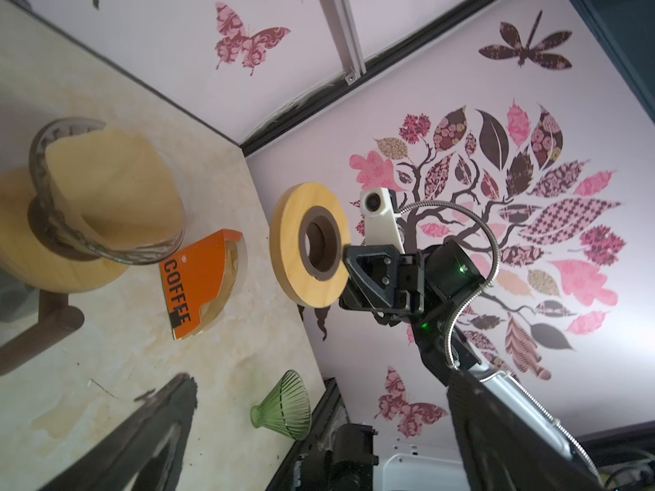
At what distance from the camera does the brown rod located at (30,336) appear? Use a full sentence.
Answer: Looking through the camera, the brown rod located at (30,336) is about 19.8 centimetres away.
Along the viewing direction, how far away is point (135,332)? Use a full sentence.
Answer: The distance between the lens and point (135,332) is 33.5 centimetres.
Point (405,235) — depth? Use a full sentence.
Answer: Looking through the camera, point (405,235) is about 77.2 centimetres away.
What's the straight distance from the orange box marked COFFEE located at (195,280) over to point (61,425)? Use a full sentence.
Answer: The real-world distance between the orange box marked COFFEE located at (195,280) and point (61,425) is approximately 18.1 centimetres.
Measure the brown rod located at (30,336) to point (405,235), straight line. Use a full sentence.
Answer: As the crow flies, the brown rod located at (30,336) to point (405,235) is 72.7 centimetres.
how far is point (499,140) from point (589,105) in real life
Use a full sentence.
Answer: Measured point to point, point (589,105) and point (499,140) are 19.9 centimetres apart.
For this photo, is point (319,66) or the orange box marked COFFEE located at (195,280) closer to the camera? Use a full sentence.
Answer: Out of point (319,66) and the orange box marked COFFEE located at (195,280), closest to the camera is the orange box marked COFFEE located at (195,280).
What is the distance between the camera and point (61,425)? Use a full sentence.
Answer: In camera coordinates, point (61,425) has a depth of 24.5 centimetres.
